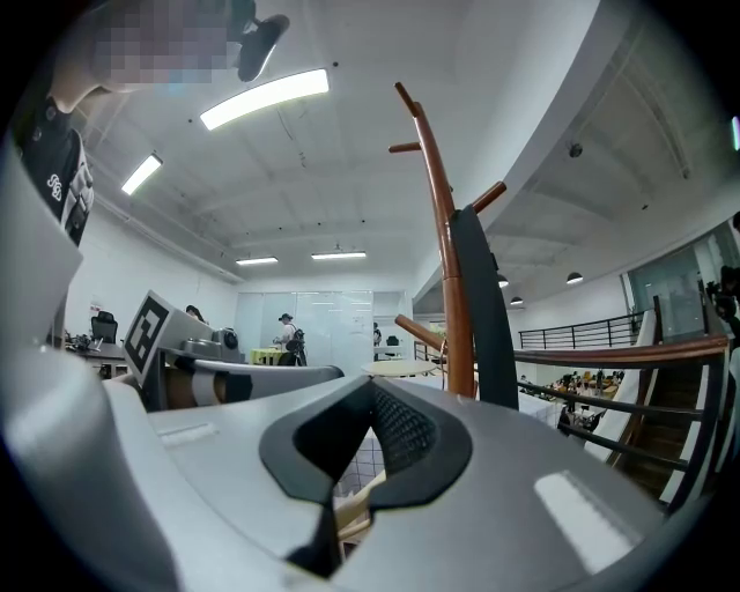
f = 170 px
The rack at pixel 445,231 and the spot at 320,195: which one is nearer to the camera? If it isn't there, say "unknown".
the rack at pixel 445,231
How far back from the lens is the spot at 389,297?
4.67 m
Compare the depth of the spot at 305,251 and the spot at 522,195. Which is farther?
the spot at 305,251
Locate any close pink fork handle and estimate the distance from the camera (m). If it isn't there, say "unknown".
unknown
